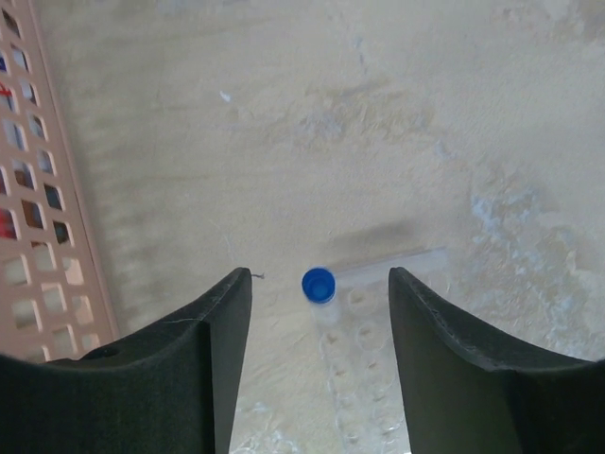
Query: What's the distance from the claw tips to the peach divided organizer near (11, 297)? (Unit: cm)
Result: 12.3
